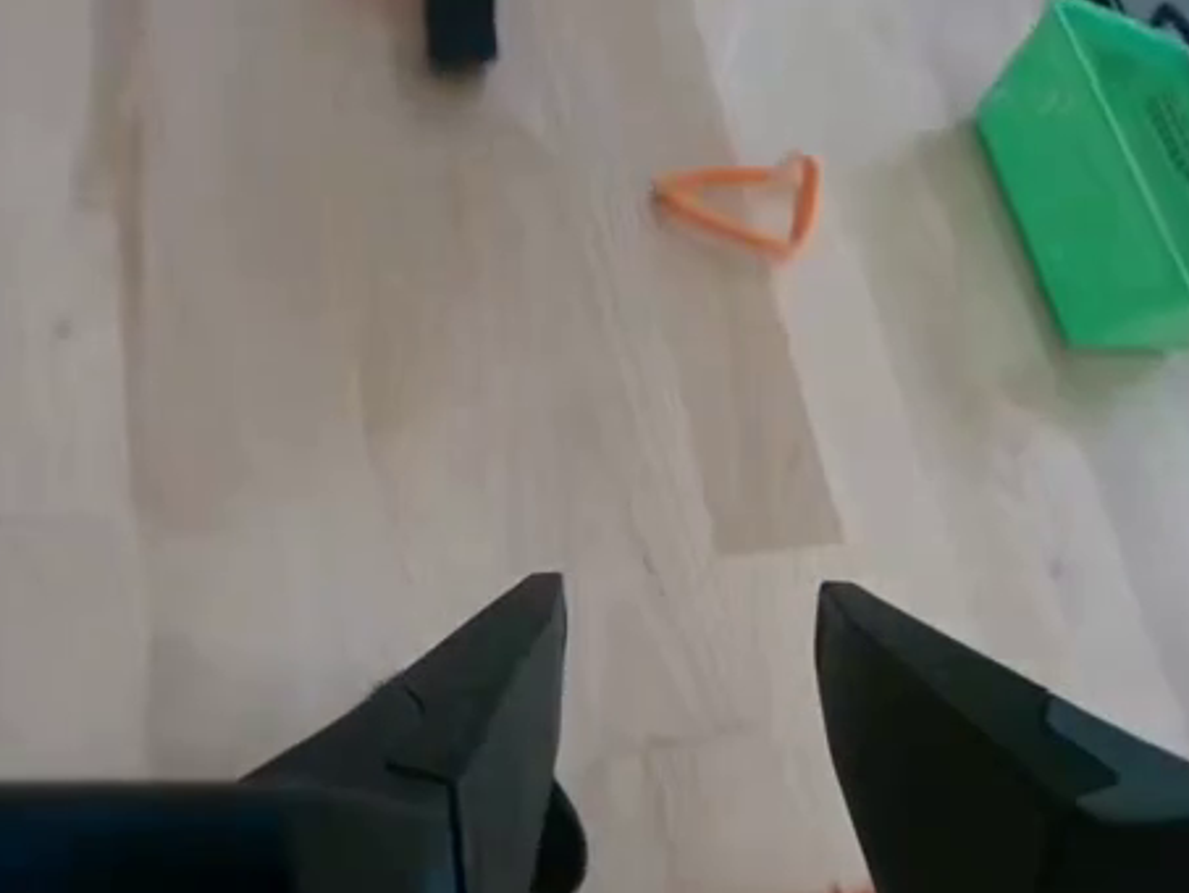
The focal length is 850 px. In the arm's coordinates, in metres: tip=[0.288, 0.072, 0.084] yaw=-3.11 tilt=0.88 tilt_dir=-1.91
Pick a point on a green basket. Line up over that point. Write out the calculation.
Green basket: at (1171, 266)
Going straight down, the gripper lands at: (492, 717)
Error right in the image ≈ 0.238 m
Error up in the image ≈ 0.171 m
Image right, in the arm's axes = (cos(yaw), sin(yaw)) = (cos(-3.11), sin(-3.11)) = (-1.000, -0.032)
Image up, in the arm's axes = (-sin(yaw), cos(yaw)) = (0.032, -1.000)
Move = error right × image right + error up × image up = 0.238 × (-1.000, -0.032) + 0.171 × (0.032, -1.000) = (-0.233, -0.179) m
New position = tip + move = (0.288, 0.072) + (-0.233, -0.179) = (0.055, -0.107) m
Distance to move = √((-0.233)² + (-0.179)²) = 0.294 m
Lined up already (within 0.02 m)? 0.294 ≥ 0.02, so no
